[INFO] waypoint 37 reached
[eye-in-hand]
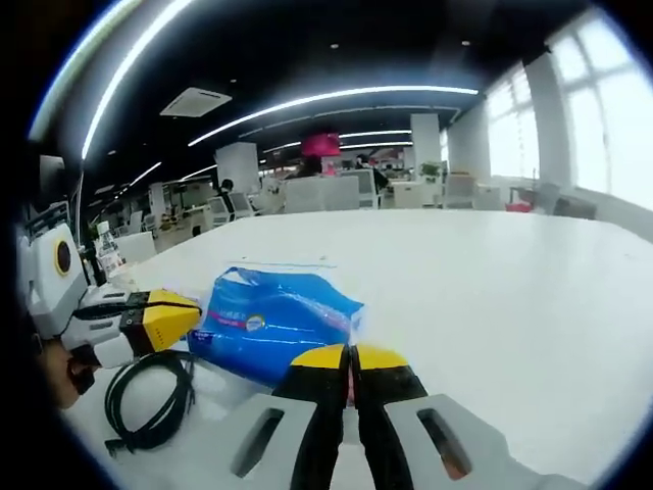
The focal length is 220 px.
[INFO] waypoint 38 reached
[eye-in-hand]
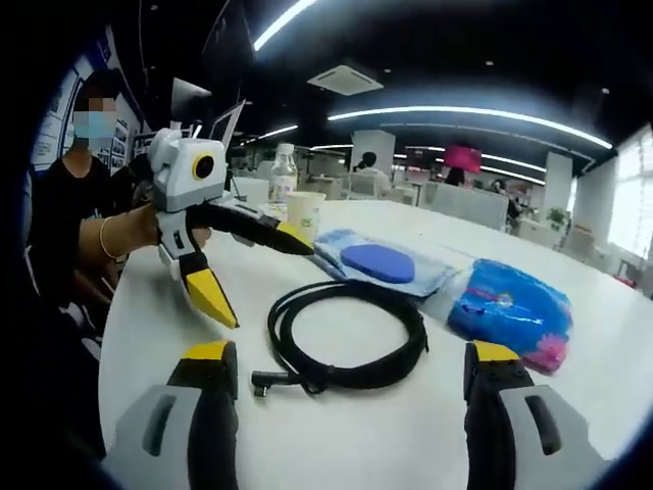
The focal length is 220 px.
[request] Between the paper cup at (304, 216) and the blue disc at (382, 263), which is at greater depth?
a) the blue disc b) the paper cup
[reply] b)
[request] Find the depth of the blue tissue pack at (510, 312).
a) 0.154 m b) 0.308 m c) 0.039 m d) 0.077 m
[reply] a)
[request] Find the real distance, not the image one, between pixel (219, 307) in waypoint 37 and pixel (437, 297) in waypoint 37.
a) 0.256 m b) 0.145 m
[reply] a)
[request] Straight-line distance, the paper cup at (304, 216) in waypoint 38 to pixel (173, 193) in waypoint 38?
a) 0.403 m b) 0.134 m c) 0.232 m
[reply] c)
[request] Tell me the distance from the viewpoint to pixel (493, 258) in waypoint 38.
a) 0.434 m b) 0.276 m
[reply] a)
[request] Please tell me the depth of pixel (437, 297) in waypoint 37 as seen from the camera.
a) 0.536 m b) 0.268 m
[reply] b)
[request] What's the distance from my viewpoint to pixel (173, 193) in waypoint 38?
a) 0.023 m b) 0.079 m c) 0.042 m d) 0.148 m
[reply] d)
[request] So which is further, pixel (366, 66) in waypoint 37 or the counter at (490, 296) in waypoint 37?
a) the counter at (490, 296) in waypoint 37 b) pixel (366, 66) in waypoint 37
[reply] b)
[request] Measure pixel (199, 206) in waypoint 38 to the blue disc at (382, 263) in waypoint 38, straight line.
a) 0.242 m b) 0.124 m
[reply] a)
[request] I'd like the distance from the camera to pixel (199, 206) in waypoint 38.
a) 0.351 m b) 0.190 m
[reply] b)
